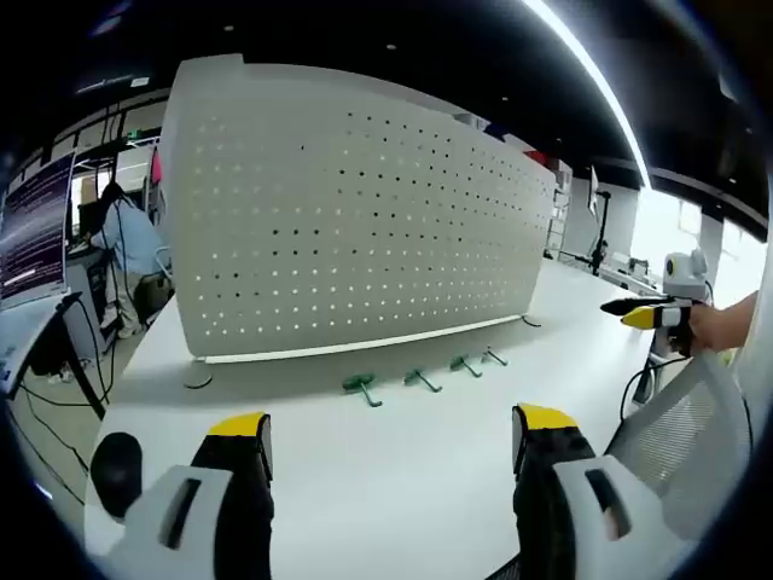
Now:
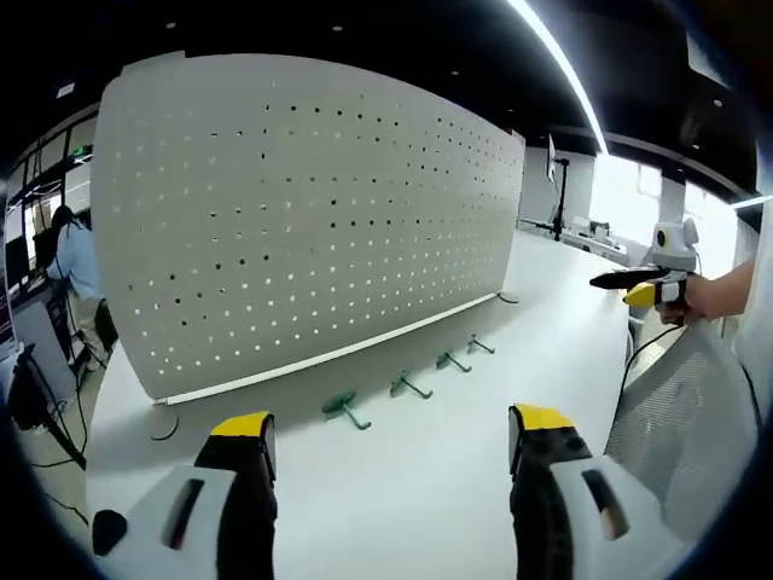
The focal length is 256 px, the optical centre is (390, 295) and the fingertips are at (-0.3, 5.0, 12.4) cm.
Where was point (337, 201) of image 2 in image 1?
[379, 213]
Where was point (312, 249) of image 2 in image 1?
[354, 251]
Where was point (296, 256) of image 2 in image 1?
[341, 255]
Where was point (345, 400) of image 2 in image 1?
[363, 380]
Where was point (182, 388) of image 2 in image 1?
[222, 351]
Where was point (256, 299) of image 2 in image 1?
[302, 285]
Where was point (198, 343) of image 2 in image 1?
[245, 314]
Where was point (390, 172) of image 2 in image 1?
[430, 193]
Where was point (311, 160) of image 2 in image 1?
[360, 177]
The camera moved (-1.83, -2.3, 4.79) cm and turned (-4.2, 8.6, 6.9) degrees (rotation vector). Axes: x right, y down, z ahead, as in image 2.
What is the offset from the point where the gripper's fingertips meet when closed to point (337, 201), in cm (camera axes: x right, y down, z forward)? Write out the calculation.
Match in image 1: (379, 213)
Lens distortion: small
Without the rotation = (379, 213) rotated by (4.2, -8.6, -6.9) degrees = (328, 194)
Disparity in x = 328 - 337 = -9 px, too small to triangulate
Estimated depth: about 26.5 cm
Right of the camera: about -5.8 cm
Down from the camera: about -10.4 cm
Offset = (right, down, depth) - fingertips = (-5.8, -10.4, 26.5) - (-0.3, 5.0, 12.4) = (-5.5, -15.4, 14.1) cm
Between the fingers? no
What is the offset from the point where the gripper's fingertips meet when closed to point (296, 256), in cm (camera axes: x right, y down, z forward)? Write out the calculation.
Match in image 1: (341, 255)
Lens distortion: too large to triangulate
Estimated depth: about 26.1 cm
Right of the camera: about -10.1 cm
Down from the camera: about -4.1 cm
Offset = (right, down, depth) - fingertips = (-10.1, -4.1, 26.1) - (-0.3, 5.0, 12.4) = (-9.8, -9.1, 13.7) cm
Between the fingers? no
